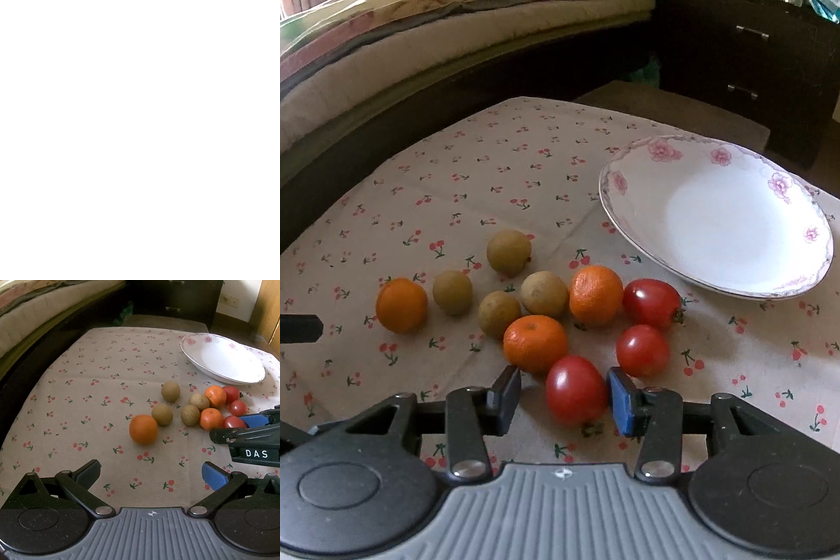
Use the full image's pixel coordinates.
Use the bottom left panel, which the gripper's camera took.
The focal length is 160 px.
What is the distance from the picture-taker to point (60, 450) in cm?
18.5

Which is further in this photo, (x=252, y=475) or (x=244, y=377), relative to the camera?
(x=244, y=377)

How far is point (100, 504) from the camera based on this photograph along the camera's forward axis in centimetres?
6.5

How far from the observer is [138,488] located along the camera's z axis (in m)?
0.16

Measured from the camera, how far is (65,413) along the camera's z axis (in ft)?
0.71

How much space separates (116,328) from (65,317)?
0.500ft

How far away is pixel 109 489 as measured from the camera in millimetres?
162

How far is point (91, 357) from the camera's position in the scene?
0.30 meters

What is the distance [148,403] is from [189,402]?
0.195ft

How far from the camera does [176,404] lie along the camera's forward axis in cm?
23.5

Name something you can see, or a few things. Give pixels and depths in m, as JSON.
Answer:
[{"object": "lone mandarin", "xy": [143, 429], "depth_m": 0.177}]

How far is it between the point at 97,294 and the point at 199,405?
56.6 centimetres

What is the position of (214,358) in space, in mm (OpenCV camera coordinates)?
(161, -139, 310)

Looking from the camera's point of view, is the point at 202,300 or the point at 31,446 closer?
the point at 31,446

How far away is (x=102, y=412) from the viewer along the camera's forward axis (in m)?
0.22

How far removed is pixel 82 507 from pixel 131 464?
0.12 m

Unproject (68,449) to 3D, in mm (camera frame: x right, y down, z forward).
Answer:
(-90, 36, 187)
